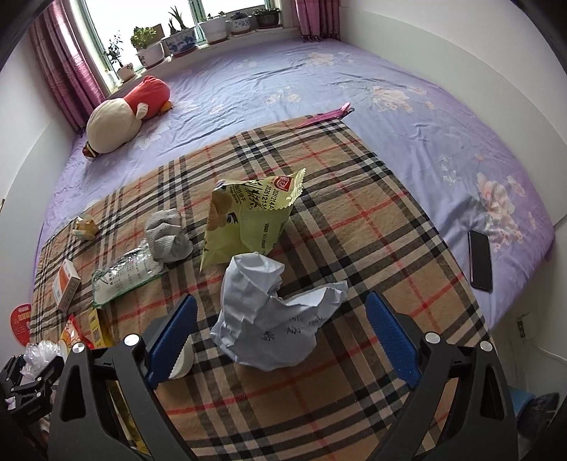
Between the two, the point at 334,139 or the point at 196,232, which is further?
the point at 334,139

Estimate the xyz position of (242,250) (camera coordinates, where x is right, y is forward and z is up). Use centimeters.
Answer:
(-2.8, 14.9, -1.1)

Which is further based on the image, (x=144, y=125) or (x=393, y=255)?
(x=144, y=125)

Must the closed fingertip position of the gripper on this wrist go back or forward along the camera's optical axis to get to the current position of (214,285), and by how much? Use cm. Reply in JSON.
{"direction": "forward", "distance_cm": 2.2}

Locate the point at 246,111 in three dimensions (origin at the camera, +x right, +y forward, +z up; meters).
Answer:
(-0.137, 0.721, 0.457)

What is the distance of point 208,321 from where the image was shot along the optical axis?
138 millimetres

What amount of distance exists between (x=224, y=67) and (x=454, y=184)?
136.6 cm

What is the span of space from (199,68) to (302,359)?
1.632 meters

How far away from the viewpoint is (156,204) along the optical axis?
0.209 m

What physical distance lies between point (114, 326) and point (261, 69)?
1.272m

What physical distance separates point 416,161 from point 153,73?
166.7 centimetres

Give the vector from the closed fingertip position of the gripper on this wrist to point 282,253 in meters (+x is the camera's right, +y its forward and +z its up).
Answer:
(-0.001, 0.029, 0.022)

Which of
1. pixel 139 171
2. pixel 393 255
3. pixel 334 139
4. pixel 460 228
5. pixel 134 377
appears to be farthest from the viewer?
pixel 139 171

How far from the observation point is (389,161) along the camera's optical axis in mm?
531

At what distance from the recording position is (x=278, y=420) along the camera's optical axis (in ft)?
0.322

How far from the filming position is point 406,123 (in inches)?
23.78

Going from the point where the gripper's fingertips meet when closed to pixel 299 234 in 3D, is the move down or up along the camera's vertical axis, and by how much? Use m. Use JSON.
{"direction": "up", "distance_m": 0.036}

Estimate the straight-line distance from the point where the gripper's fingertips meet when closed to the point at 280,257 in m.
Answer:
0.033

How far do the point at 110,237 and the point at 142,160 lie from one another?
25.59 inches

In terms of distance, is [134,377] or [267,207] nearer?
[134,377]

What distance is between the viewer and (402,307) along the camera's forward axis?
12.5 centimetres

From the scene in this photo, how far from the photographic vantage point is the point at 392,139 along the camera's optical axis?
571 millimetres

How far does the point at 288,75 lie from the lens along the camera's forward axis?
2.878 feet

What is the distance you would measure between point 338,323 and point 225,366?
3.12 inches

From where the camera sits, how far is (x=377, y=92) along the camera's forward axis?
2.383ft

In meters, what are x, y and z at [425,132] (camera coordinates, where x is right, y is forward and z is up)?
(0.491, 0.576, 0.350)

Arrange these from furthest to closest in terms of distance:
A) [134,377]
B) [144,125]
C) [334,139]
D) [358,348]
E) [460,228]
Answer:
[144,125]
[460,228]
[334,139]
[358,348]
[134,377]
